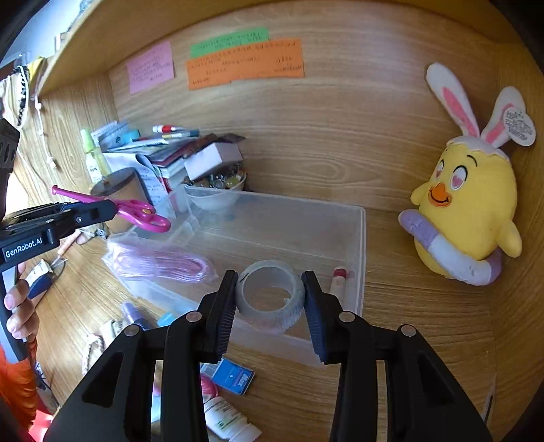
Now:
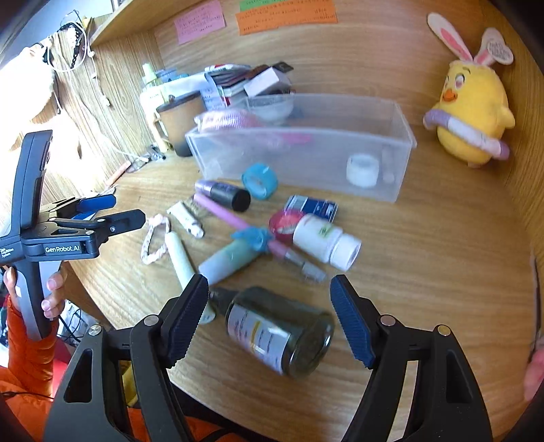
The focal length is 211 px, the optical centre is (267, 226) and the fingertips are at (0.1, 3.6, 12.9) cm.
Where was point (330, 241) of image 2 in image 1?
[228, 434]
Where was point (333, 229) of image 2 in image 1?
[234, 423]
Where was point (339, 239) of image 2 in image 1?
[237, 436]
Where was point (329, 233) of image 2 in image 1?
[227, 427]
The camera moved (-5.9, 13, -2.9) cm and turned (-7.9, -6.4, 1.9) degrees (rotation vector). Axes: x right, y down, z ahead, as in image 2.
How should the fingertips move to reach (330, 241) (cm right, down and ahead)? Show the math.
Match in image 1: (228, 434)
Lens distortion: too large to triangulate
Estimated depth ~ 14.7 cm
Right of the camera = (x - centre x) * depth / focal length = (330 - 267) * 14.7 / 211 = 4.4 cm
Down from the camera = (y - centre y) * depth / focal length = (241 - 226) * 14.7 / 211 = 1.0 cm
Offset = (right, down, depth) - fingertips = (4.4, 1.0, 14.7) - (0.1, 3.6, 12.9) = (4.3, -2.6, 1.8) cm
Between the fingers? no
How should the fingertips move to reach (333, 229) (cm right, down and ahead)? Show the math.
Match in image 1: (234, 423)
Lens distortion: too large to triangulate
Estimated depth ~ 15.1 cm
Right of the camera ~ 4.9 cm
Down from the camera ~ 0.3 cm
Offset = (right, down, depth) - fingertips = (4.9, 0.3, 15.1) - (0.1, 3.6, 12.9) = (4.8, -3.3, 2.2) cm
Between the fingers? no
